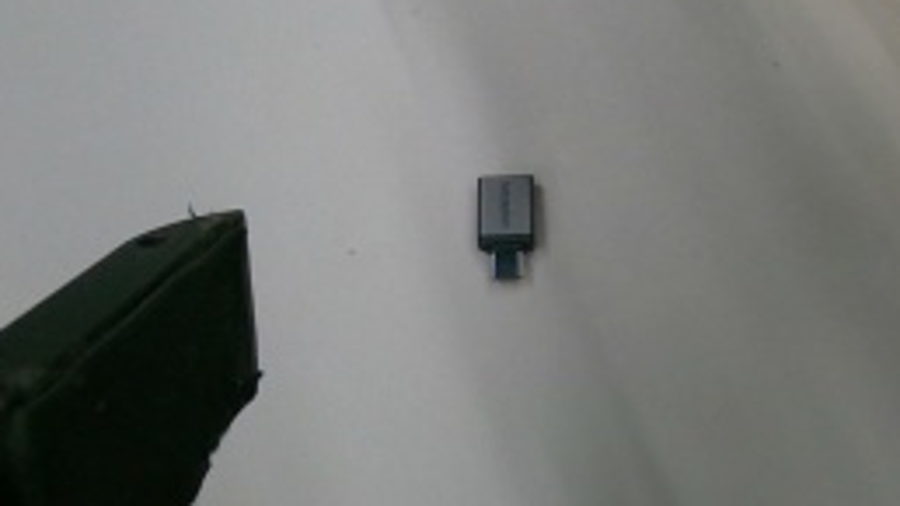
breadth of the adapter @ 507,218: 0.014 m
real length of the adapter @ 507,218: 0.026 m
